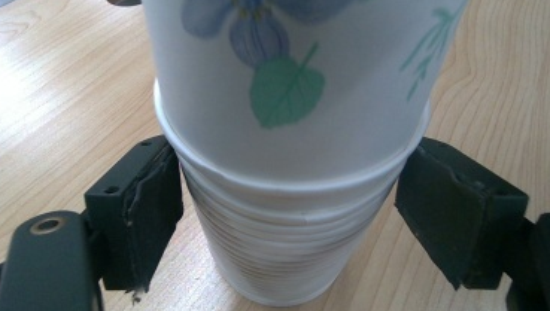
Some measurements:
What's the depth of the spot at pixel (131, 170) in this frame?
A. 3.1 inches
B. 1.6 inches
-> A
I'd like the distance from the camera to the top cup located at (297, 55).
A. 1.9 inches
B. 5.3 inches
C. 3.1 inches
-> A
When you look at this picture and think about how far things are from the camera, which would you say is nearer, the spot at pixel (458, 310) or the spot at pixel (389, 149)?
A. the spot at pixel (389, 149)
B. the spot at pixel (458, 310)
-> A
Tell me how far it is between the spot at pixel (389, 279) and the top cup located at (297, 55).
A. 12.7 inches
B. 8.7 inches
C. 6.0 inches
-> C
What is the distance between the camera and the spot at pixel (240, 156)?
A. 2.5 inches
B. 1.6 inches
C. 4.1 inches
-> A
Need depth of the spot at pixel (455, 299) from the camera.
A. 3.4 inches
B. 1.8 inches
C. 6.3 inches
-> C
